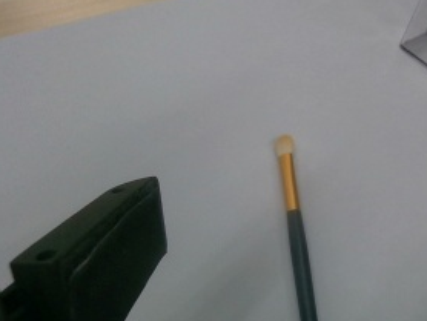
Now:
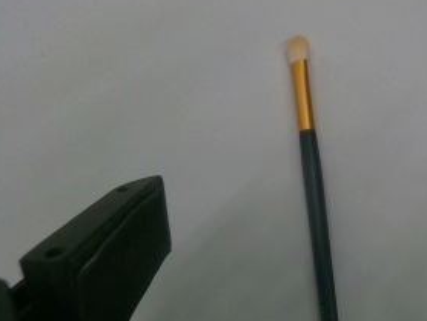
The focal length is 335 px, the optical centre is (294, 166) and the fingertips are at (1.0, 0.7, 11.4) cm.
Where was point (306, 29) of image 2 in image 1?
[291, 130]
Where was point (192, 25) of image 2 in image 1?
[196, 125]
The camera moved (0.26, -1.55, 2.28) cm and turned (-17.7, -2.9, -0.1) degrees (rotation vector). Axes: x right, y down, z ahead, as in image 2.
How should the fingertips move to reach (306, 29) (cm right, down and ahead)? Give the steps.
In image 1: (291, 130)
Lens distortion: small
Without the rotation = (291, 130) rotated by (17.7, 2.9, 0.1) degrees = (309, 18)
Disparity in y = 18 - 29 = -11 px
Pixels from centre = 18 - 166 = -148 px
Depth = (focal length · move down - pixels from centre · move ahead) / disparity = (335 · (-1.55) - (-148) · 2.28) / (-11) = (-519.25 - (-337.44)) / (-11) = -181.81 / (-11) = 16.5 cm
Right of the camera = (x - centre x) · depth / focal length = (306 - 294) · 16.5 / 335 = 0.6 cm
Down from the camera = (y - centre y) · depth / focal length = (29 - 166) · 16.5 / 335 = -6.7 cm
Offset = (right, down, depth) - fingertips = (0.6, -6.7, 16.5) - (1.0, 0.7, 11.4) = (-0.4, -7.4, 5.1) cm
Is that point where the fingertips would close? no
